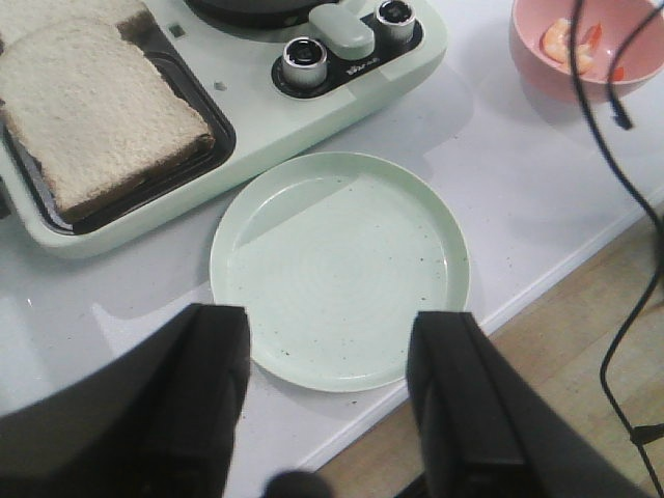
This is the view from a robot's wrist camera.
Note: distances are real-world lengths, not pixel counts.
From point (448, 136) to point (624, 357) it is 96.8 centimetres.
As far as I can tell, point (643, 255) is 126.6 centimetres from the camera.
The distance from the camera to point (624, 357) is 114.7 centimetres.
The picture puts point (457, 129) at a depth of 44.7 centimetres.
From the viewpoint of this photo, point (508, 174) is 42.6 centimetres away.
The distance from the camera to point (504, 89) is 47.1 centimetres.
The camera sees point (383, 128) at a depth of 44.4 centimetres.
The scene depth at point (448, 136) is 44.3 centimetres.
